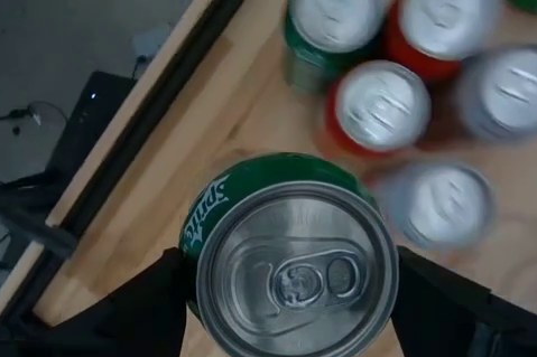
Suppose a haze effect is added that grows stronger toward the top of the picture; which of the silver can at pixel [298, 270] or the red soda can at pixel [378, 104] looks hazier? Answer: the red soda can
In a camera frame with z pointing forward, is the z-offset from the silver can at pixel [298, 270] to the red soda can at pixel [378, 104] negative or positive? Answer: positive
Which edge of the green can at pixel [333, 27], left or right as the camera sees it, should a person grab to hold it at the end farthest from the gripper? Answer: right
After spinning the image a half circle, would the red soda can at pixel [378, 104] lie right or left of centre? Answer: left
With image rows numbered from the top starting at zero, is the row number of the green can at pixel [333, 27] larger than that of the silver can at pixel [298, 270]? Answer: no
Dragging both straight at the camera, does the silver can at pixel [298, 270] reach it after the green can at pixel [333, 27]? Answer: no
